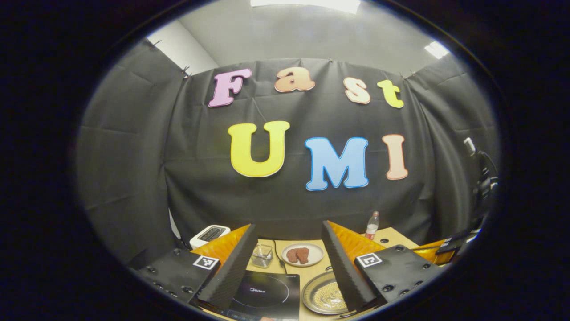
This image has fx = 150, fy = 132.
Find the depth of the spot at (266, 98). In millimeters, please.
763
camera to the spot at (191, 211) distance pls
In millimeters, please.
767
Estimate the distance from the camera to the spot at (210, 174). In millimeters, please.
757
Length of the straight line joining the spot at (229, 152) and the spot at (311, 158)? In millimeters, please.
460
